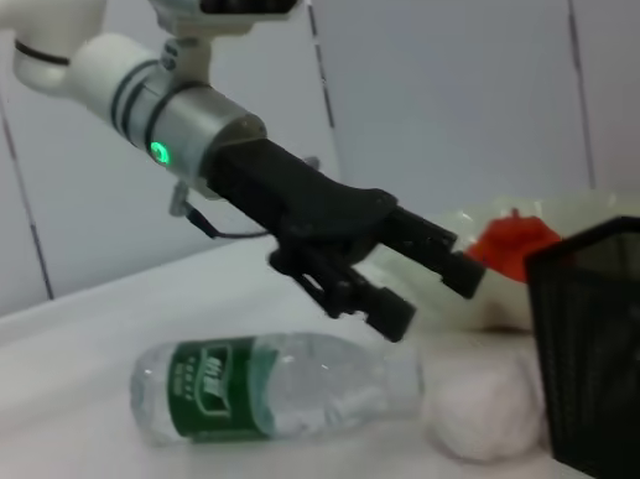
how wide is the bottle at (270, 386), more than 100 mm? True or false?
False.

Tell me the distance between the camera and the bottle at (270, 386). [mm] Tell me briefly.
434 mm.

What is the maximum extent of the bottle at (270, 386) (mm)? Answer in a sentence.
It comes to about 175 mm.

